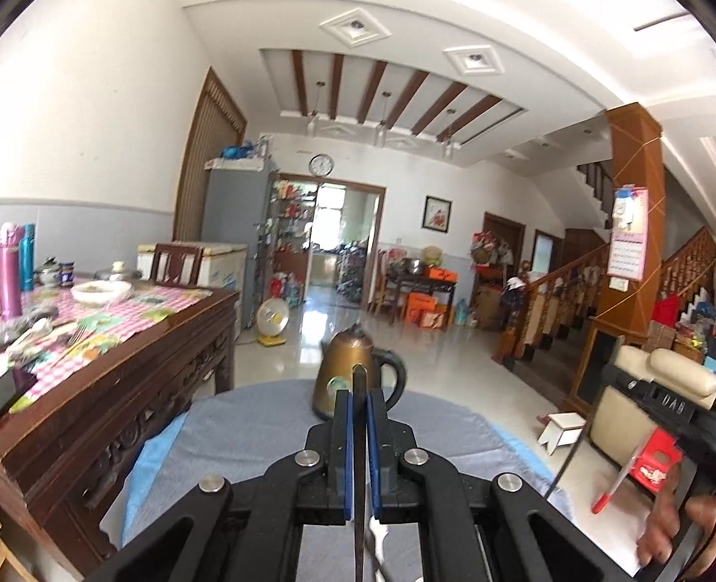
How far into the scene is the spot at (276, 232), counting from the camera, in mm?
4562 mm
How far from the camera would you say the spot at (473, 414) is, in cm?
79.7 cm
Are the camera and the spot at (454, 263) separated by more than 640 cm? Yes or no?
no
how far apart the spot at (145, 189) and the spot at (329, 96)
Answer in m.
2.476 m
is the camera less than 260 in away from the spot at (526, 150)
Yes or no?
yes
